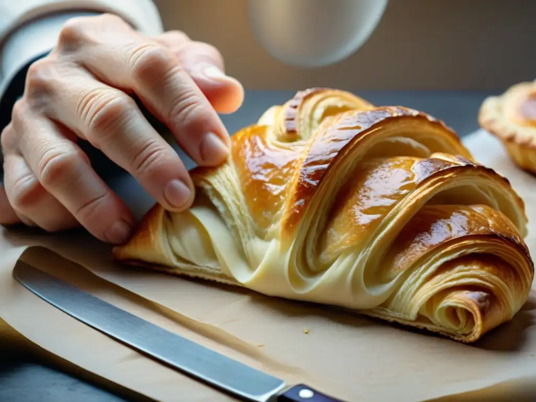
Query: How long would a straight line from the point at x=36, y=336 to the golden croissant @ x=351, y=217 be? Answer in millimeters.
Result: As the crow flies, the point at x=36, y=336 to the golden croissant @ x=351, y=217 is 148 millimeters.
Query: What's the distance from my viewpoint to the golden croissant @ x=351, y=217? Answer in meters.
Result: Measured from the camera, the golden croissant @ x=351, y=217 is 0.388 meters away.
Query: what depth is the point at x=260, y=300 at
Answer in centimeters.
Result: From the lens, the point at x=260, y=300 is about 40.8 centimeters away.
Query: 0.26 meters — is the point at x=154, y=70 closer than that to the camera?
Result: No
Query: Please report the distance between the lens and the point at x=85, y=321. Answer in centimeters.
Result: Looking through the camera, the point at x=85, y=321 is about 39.6 centimeters away.
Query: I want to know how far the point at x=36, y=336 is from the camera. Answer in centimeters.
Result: The point at x=36, y=336 is at a depth of 38.9 centimeters.
